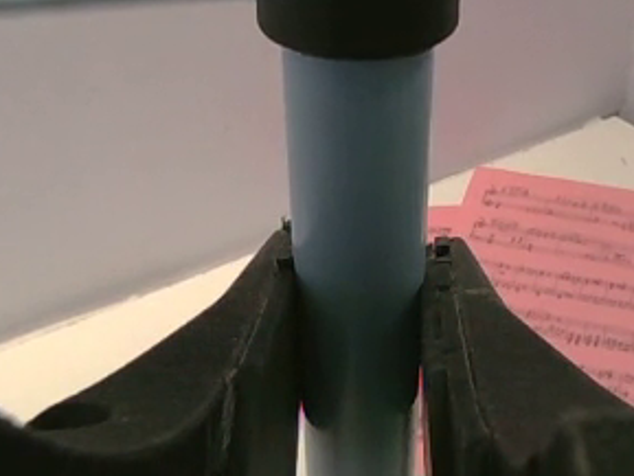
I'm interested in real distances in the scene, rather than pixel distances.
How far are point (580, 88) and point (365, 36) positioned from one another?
82.6 cm

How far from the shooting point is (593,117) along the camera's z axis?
0.907m

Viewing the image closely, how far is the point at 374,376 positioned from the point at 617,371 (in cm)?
52.0

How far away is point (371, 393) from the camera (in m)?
0.135

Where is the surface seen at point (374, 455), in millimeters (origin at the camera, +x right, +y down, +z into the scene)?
(10, 35, 142)

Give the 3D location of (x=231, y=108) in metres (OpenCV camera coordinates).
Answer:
(-0.064, -0.099, 0.660)

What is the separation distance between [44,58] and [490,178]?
0.425 m

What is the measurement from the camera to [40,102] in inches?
22.87

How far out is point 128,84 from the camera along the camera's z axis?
0.606 metres

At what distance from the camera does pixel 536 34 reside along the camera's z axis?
79.4 cm

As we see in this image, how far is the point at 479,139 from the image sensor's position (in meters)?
0.826

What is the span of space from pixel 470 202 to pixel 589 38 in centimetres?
22.7

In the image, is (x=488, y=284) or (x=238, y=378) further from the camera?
(x=488, y=284)

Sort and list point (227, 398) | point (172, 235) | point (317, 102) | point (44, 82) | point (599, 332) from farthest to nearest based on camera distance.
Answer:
point (172, 235) → point (599, 332) → point (44, 82) → point (317, 102) → point (227, 398)

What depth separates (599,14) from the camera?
82.8 cm

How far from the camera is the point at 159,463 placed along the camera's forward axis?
0.064 m

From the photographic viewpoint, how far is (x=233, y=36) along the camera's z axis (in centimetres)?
62.8

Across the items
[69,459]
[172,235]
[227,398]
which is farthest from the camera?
[172,235]

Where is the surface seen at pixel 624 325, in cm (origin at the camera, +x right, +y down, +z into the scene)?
(23.4, 6.7, 64.1)

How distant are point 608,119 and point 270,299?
859 millimetres

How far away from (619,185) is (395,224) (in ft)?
2.414

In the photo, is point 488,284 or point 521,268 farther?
point 521,268

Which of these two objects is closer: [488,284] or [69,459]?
[69,459]
